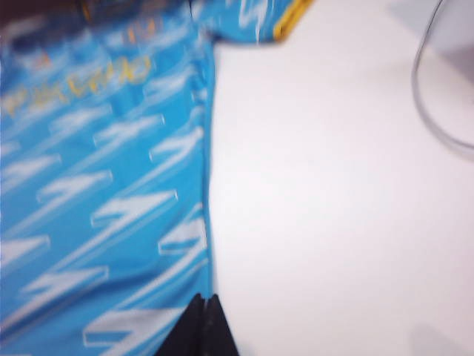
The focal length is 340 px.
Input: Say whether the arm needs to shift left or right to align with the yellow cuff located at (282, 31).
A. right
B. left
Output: A. right
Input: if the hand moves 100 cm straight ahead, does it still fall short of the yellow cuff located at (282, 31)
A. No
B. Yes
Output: A. No
